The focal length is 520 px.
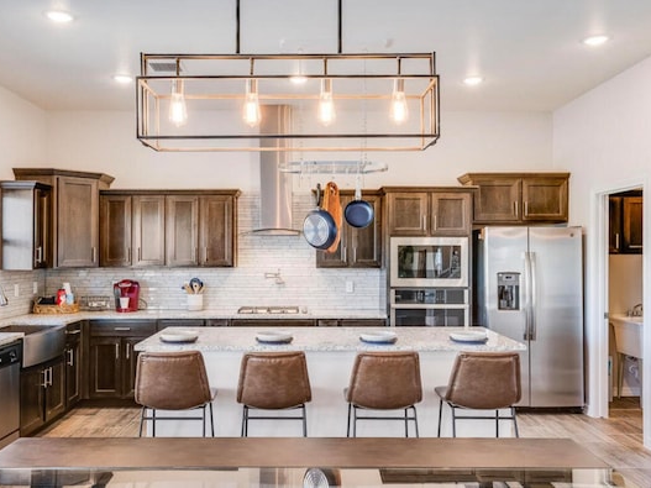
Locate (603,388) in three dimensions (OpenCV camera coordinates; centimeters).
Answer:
(267, 139, 509)

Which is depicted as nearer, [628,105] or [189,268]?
[628,105]

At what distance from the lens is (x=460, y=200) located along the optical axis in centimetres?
536

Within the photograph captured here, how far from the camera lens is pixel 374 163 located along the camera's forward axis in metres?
3.58

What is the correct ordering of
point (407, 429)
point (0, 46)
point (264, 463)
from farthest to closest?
point (0, 46), point (407, 429), point (264, 463)

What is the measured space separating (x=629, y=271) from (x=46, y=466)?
5.82 m

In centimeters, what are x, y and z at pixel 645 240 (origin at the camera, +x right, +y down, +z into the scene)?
(257, -3, 428)

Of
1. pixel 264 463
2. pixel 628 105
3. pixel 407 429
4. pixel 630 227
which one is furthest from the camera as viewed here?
pixel 630 227

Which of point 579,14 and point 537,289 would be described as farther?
point 537,289

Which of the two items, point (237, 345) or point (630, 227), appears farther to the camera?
point (630, 227)

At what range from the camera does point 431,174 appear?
19.4 feet

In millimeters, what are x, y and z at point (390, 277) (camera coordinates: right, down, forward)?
(649, 332, 5205)

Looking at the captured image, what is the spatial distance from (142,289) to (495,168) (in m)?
4.21

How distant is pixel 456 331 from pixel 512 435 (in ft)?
2.60

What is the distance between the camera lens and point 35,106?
5484 millimetres

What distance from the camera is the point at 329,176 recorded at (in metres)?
5.84

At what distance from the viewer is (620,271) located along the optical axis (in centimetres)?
568

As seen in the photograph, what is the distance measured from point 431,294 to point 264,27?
9.71 feet

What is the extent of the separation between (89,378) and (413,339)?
3.33m

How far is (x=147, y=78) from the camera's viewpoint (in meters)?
2.47

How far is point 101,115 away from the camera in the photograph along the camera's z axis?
579 centimetres

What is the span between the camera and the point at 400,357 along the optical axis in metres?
3.02

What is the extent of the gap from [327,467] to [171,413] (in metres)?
2.18
